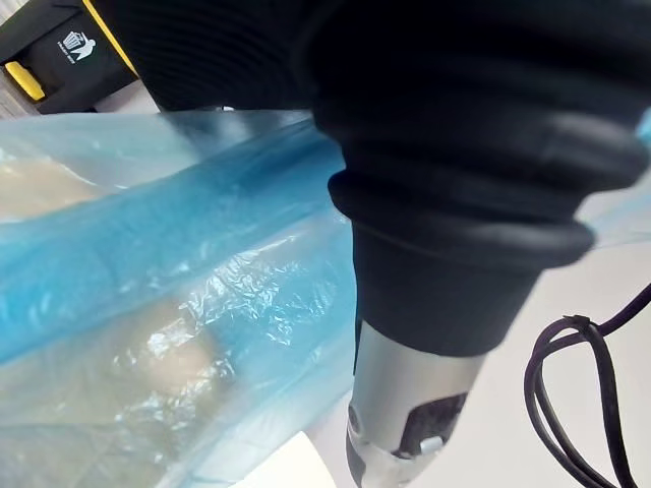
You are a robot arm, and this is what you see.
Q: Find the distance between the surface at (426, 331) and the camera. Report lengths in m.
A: 0.076 m
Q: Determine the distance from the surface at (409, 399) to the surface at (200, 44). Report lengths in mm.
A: 107 mm
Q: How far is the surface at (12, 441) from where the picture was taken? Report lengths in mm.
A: 184 mm
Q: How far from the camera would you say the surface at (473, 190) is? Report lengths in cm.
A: 5.4 cm
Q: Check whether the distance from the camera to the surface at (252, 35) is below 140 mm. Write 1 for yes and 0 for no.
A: 1
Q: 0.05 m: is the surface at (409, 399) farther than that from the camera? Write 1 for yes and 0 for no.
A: 1
